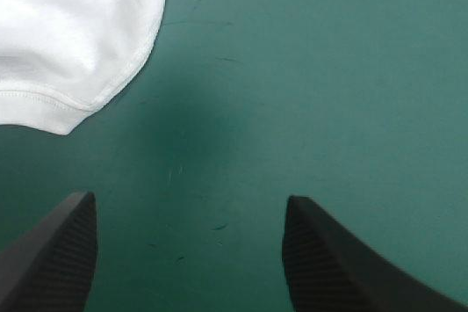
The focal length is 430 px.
Say how the jaws should travel, in their own frame, to arrive at the T-shirt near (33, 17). Reply in plain English. I can touch the T-shirt with my fingertips by moving 3.5 in to the left, 1.4 in up and 6.0 in forward.
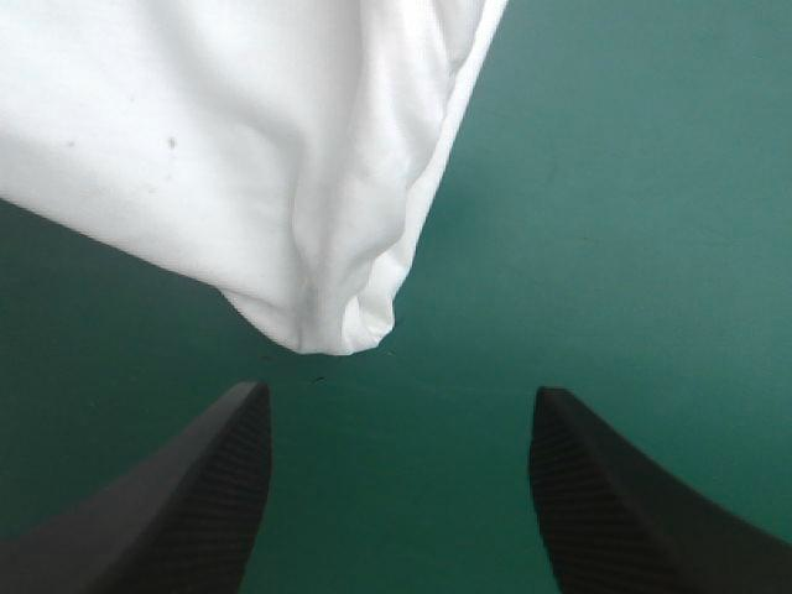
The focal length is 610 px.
Say how the jaws should travel, in their own frame, to arrive at the cloth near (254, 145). Reply in plain English. I can touch the cloth with my fingertips by moving 1.7 in to the left, 1.7 in up and 3.2 in forward.
